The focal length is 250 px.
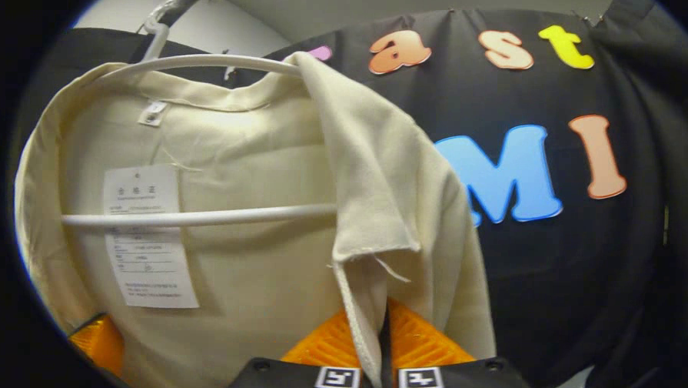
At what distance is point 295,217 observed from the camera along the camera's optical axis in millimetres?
118

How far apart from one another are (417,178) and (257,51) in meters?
2.413

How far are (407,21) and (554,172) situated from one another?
2.683 ft

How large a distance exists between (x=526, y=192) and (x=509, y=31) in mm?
691

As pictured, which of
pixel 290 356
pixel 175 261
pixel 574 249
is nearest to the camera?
pixel 290 356

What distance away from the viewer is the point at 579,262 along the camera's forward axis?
433 mm

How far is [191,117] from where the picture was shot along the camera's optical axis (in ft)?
0.379

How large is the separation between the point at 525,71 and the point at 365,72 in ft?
1.810

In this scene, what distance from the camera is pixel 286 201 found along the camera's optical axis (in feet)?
0.393

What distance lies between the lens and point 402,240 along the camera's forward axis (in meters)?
0.096

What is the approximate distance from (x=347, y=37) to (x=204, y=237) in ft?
3.407

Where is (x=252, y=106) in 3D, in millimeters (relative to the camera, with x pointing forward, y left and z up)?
(128, 54, 57)

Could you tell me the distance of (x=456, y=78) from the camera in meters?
0.636

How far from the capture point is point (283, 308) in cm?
12.0

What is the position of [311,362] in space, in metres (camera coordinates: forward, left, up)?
(0.076, 0.016, -0.076)

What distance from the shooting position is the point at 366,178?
99 mm

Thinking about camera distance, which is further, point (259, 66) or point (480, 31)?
point (480, 31)

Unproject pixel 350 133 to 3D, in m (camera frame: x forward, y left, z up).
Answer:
(0.101, -0.002, 0.029)

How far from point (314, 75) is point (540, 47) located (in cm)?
95.3

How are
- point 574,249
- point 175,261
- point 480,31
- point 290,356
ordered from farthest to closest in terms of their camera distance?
point 480,31
point 574,249
point 175,261
point 290,356

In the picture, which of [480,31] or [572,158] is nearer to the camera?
[572,158]

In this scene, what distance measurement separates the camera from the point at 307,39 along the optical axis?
0.905 metres
